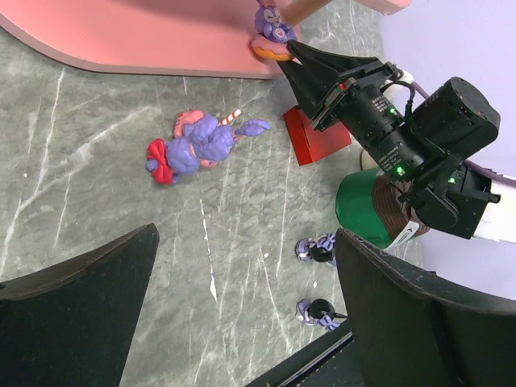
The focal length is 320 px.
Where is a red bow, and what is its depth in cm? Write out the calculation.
Pixel: (156, 151)
Endpoints: (154, 141), (164, 183)
Apparent size = sqrt((164 - 154)**2 + (183 - 141)**2) = 43 px
Physical size ~ 4.0 cm
Depth = focal length * physical size / apparent size = 320 * 4.0 / 43 = 29.8 cm
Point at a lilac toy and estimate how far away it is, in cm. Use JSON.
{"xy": [208, 141], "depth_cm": 27.5}
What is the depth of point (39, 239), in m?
0.239
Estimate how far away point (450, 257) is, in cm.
75.5
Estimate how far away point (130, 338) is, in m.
0.121
